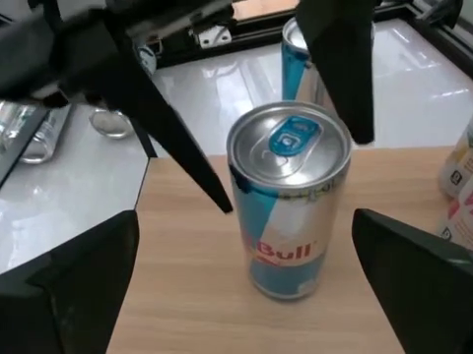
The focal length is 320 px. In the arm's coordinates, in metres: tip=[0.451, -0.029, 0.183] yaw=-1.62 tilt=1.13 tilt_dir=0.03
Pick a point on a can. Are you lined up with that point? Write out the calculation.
Can: pixel (288, 201)
Going straight down, the gripper lands at: (266, 347)
Offset right in the image ≈ 0.017 m
Offset up in the image ≈ 0.019 m
Image right, in the arm's axes = (cos(yaw), sin(yaw)) = (cos(-1.62), sin(-1.62)) = (-0.049, -0.999)
Image up, in the arm's axes = (-sin(yaw), cos(yaw)) = (0.999, -0.049)
Move = offset right × image right + offset up × image up = 0.017 × (-0.049, -0.999) + 0.019 × (0.999, -0.049) = (0.018, -0.018) m
New position = tip + move = (0.451, -0.029) + (0.018, -0.018) = (0.469, -0.047) m
Distance to move = √(0.018² + (-0.018)²) = 0.025 m
Lined up (within 0.02 m)? 0.025 ≥ 0.02, so no
